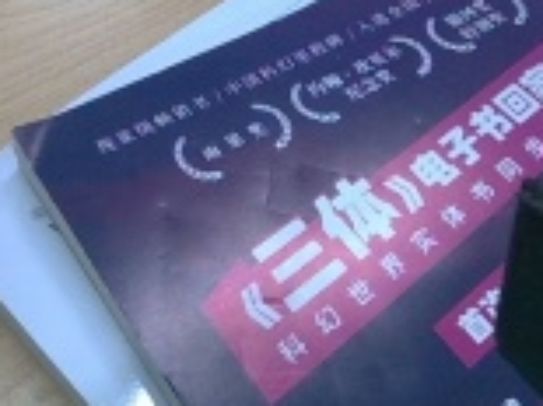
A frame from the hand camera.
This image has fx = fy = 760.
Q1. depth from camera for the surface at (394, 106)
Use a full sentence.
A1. Seen from the camera, the surface at (394, 106) lies at a depth of 19.3 centimeters.

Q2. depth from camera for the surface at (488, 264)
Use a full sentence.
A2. Seen from the camera, the surface at (488, 264) lies at a depth of 17.3 centimeters.

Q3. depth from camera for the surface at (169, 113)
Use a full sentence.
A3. Seen from the camera, the surface at (169, 113) lies at a depth of 18.1 centimeters.

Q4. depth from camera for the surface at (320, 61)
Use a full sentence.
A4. Seen from the camera, the surface at (320, 61) lies at a depth of 19.8 centimeters.

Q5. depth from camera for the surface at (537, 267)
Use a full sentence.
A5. Seen from the camera, the surface at (537, 267) lies at a depth of 9.4 centimeters.

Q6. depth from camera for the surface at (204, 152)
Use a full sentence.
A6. Seen from the camera, the surface at (204, 152) lies at a depth of 17.7 centimeters.

